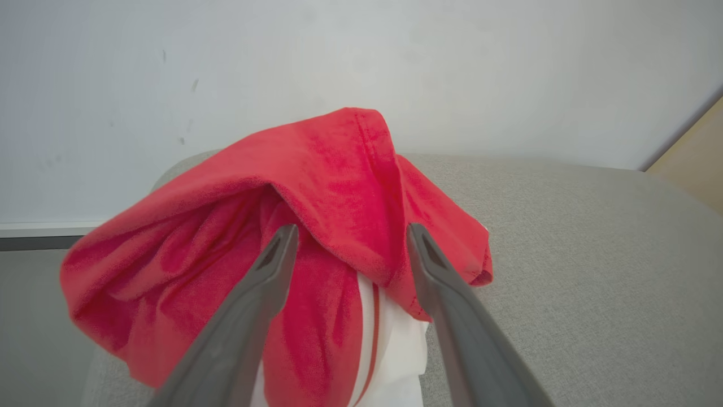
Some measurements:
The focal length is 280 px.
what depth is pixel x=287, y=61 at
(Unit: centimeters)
~36.7 centimeters
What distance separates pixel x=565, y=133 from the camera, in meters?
~0.528 meters
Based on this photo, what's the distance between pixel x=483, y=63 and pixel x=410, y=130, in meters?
~0.145 meters
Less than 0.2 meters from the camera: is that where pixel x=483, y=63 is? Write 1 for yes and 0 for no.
0
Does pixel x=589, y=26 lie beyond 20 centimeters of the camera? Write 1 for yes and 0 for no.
1
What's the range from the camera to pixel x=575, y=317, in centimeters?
~22.0 centimeters
